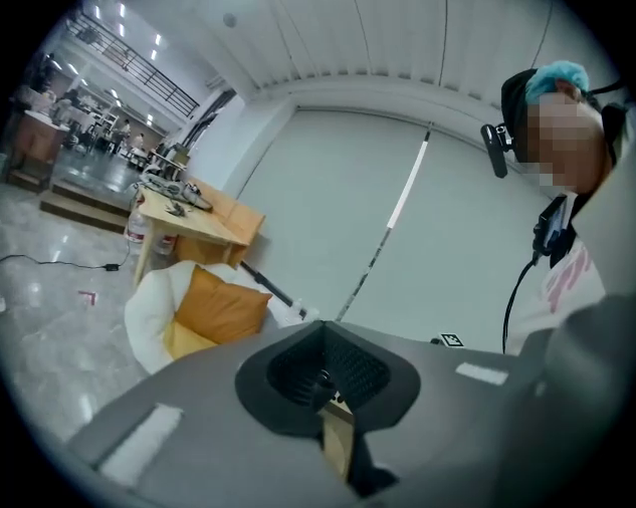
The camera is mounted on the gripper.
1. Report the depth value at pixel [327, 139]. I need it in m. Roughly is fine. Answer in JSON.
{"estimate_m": 1.4}
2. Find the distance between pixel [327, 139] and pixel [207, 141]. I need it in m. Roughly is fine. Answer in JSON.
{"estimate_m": 2.6}
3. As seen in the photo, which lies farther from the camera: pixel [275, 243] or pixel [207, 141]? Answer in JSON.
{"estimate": "pixel [207, 141]"}
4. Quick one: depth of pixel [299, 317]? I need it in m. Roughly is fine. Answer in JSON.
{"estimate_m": 1.1}
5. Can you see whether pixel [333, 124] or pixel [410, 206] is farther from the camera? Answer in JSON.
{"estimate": "pixel [333, 124]"}
